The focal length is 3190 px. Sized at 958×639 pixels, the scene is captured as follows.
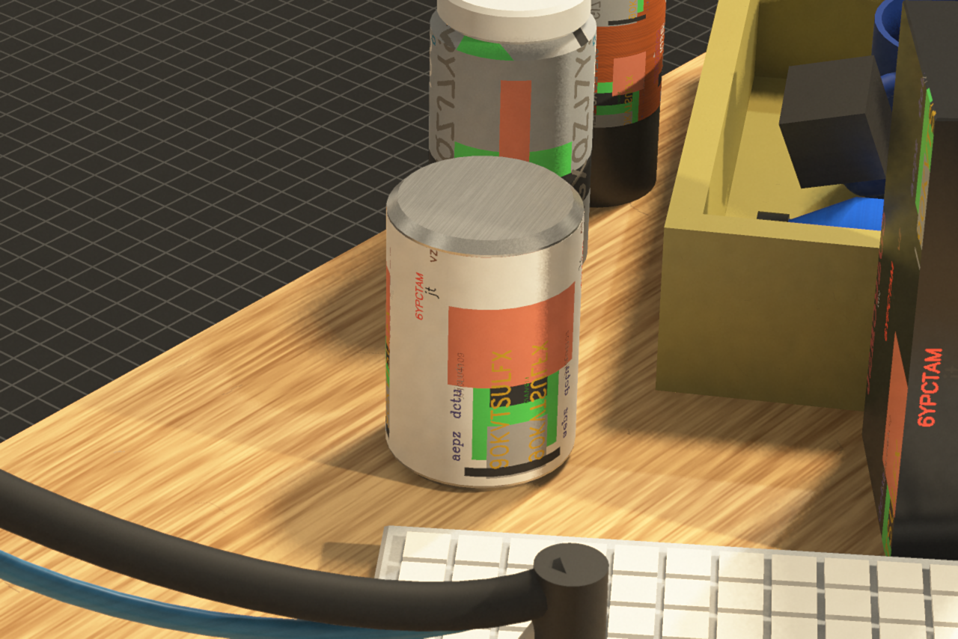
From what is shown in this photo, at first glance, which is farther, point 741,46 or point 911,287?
point 741,46

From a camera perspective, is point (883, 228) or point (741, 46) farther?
point (741, 46)

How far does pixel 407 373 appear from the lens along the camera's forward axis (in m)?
1.20

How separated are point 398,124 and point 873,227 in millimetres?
1515

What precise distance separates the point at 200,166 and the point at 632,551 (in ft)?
5.26

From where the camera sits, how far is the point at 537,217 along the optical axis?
1178 millimetres

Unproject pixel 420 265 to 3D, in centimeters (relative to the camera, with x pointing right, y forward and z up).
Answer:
(-2.2, 117.3, 2.0)

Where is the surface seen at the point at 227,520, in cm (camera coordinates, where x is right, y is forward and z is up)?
(-9.5, 119.8, -7.6)

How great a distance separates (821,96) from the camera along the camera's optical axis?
51.89 inches

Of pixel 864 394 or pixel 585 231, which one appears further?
pixel 585 231

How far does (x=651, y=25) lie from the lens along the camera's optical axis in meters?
1.38

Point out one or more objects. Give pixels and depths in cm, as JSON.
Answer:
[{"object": "can", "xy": [483, 322], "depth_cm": 117.5}]

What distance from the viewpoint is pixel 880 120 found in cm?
132.5

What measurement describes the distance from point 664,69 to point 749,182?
58.11 inches

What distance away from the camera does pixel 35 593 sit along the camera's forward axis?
1.16 m

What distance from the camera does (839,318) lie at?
4.110 feet

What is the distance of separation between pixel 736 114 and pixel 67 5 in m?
1.67

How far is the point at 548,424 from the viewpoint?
3.970ft
